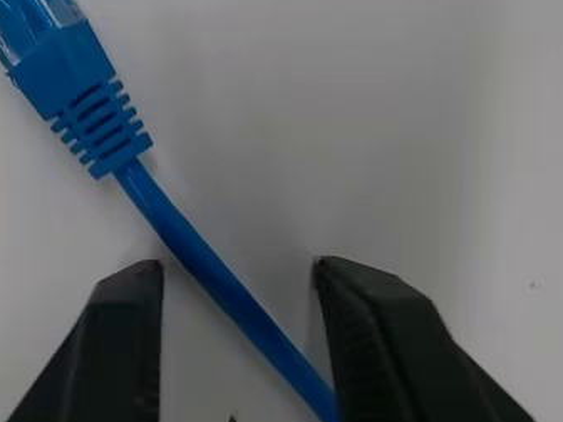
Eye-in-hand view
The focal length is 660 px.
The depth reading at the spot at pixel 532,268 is 12 centimetres.
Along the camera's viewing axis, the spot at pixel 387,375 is 7 centimetres out.
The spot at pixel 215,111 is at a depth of 11 centimetres.
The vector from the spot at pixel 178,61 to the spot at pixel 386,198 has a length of 4 centimetres.
